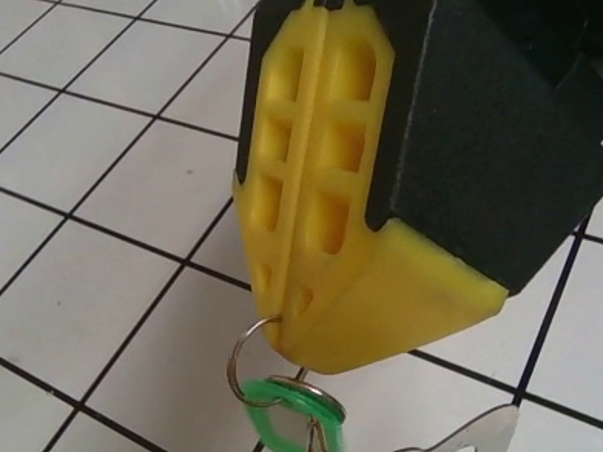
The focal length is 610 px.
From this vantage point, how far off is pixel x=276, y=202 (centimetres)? 11.9 centimetres
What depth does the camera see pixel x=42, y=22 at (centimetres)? 57.2 centimetres
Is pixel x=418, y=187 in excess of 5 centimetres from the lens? yes
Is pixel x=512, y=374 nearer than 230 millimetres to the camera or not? no
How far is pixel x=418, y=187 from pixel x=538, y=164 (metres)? 0.026 metres
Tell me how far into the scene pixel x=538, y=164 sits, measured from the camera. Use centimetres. 10.1 centimetres
